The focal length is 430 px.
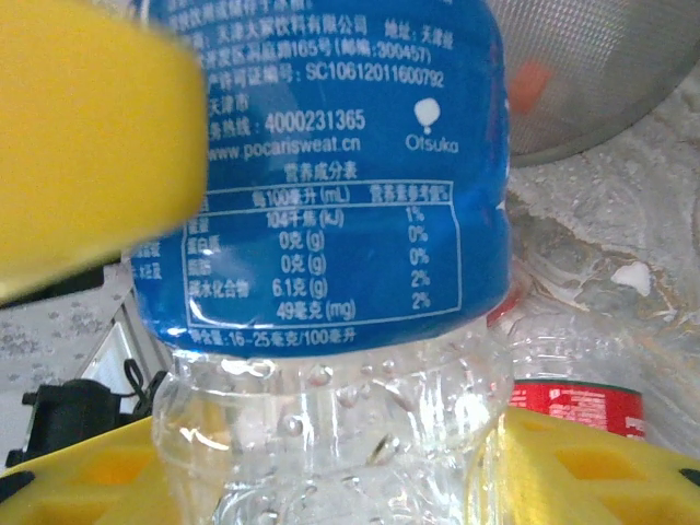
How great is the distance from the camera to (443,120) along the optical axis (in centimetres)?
6.6

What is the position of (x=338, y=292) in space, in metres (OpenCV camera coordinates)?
(-0.002, 0.004, 0.062)

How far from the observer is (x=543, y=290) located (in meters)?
0.281

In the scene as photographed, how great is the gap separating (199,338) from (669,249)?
0.275 meters

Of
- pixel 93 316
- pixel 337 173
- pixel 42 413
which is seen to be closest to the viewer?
pixel 337 173

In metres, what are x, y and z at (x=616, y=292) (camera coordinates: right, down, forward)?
(0.158, 0.018, 0.253)

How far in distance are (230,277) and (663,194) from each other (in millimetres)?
288

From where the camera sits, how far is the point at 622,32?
0.222 metres

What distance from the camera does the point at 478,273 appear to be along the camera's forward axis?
0.230 feet

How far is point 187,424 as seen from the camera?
7.1 cm

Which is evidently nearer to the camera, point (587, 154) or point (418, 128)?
point (418, 128)

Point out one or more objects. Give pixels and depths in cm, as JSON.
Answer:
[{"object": "blue label", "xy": [350, 164], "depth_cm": 6.1}, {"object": "red-labelled bottle", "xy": [580, 405], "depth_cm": 18.8}]

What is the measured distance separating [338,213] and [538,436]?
0.051m

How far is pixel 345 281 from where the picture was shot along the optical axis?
62mm

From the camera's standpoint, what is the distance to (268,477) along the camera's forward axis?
0.067m

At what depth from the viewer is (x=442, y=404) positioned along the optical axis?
0.070 meters

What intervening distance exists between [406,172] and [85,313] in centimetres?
73.3

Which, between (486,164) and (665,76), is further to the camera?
(665,76)
